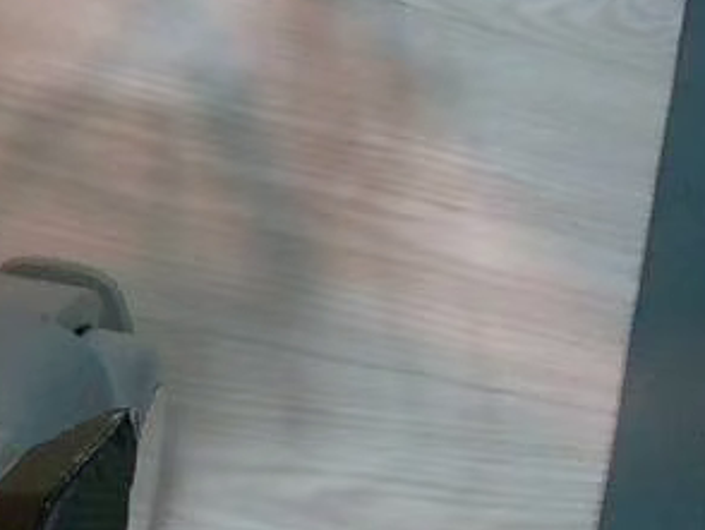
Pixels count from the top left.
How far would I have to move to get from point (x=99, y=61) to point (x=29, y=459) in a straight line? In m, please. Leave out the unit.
0.497
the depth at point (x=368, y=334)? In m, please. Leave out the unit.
0.585
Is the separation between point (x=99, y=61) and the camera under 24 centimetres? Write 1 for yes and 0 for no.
0
